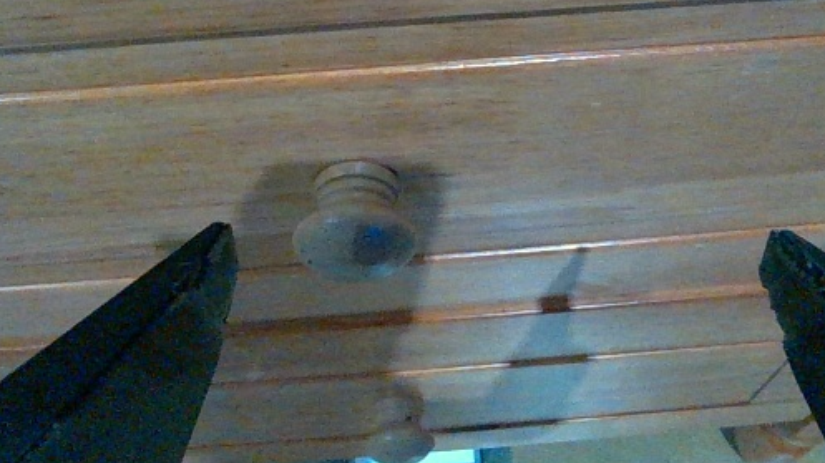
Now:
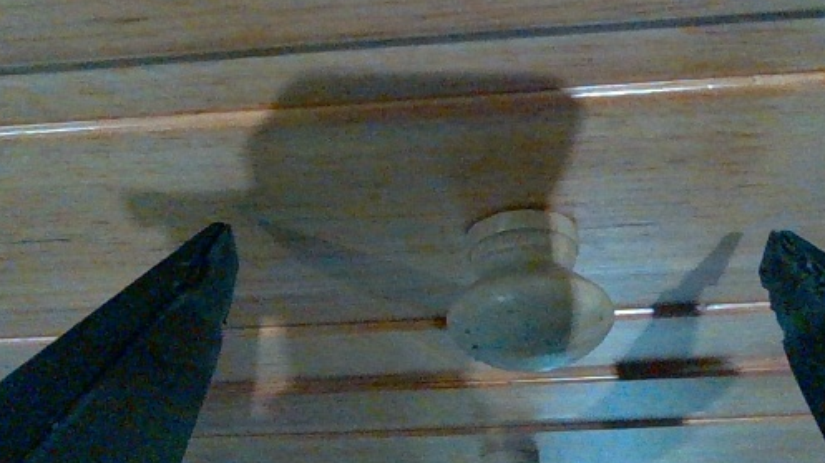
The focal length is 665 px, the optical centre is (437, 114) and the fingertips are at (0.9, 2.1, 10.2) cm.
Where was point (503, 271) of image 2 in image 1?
[331, 203]
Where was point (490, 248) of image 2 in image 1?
[330, 188]
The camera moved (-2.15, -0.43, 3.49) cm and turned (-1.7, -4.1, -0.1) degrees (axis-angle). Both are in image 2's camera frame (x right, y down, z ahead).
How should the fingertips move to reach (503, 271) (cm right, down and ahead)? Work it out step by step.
Same point in image 1: (331, 203)
Lens distortion: small
Without the rotation = (331, 203) rotated by (1.7, 4.1, 0.1) degrees = (379, 182)
Shift in x = 379 − 503 = -124 px
Pixels from centre = 379 − 437 = -58 px
Depth = (focal length × move right − pixels from centre × move ahead) / shift = (665 × (-2.15) − (-58) × 3.49) / (-124) = (-1429.75 − (-202.42)) / (-124) = -1227.33 / (-124) = 9.9 cm
Right of the camera = (x − centre x) × depth / focal length = (503 − 437) × 9.9 / 665 = 1.0 cm
Down from the camera = (y − centre y) × depth / focal length = (271 − 114) × 9.9 / 665 = 2.3 cm
From the fingertips = (right, down, depth) − fingertips = (1.0, 2.3, 9.9) − (0.9, 2.1, 10.2) = (0.1, 0.2, -0.3) cm
Is that point where the fingertips would close? yes
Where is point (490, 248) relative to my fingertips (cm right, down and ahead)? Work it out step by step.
Same point in image 1: (330, 188)
Lens distortion: small
Without the rotation = (330, 188) rotated by (1.7, 4.1, 0.1) degrees = (378, 167)
Shift in x = 378 − 490 = -112 px
Pixels from centre = 378 − 437 = -59 px
Depth = (focal length × move right − pixels from centre × move ahead) / shift = (665 × (-2.15) − (-59) × 3.49) / (-112) = (-1429.75 − (-205.91)) / (-112) = -1223.84 / (-112) = 10.9 cm
Right of the camera = (x − centre x) × depth / focal length = (490 − 437) × 10.9 / 665 = 0.9 cm
Down from the camera = (y − centre y) × depth / focal length = (248 − 114) × 10.9 / 665 = 2.2 cm
From the fingertips = (right, down, depth) − fingertips = (0.9, 2.2, 10.9) − (0.9, 2.1, 10.2) = (0.0, 0.1, 0.7) cm
Is that point where the fingertips would close? maybe
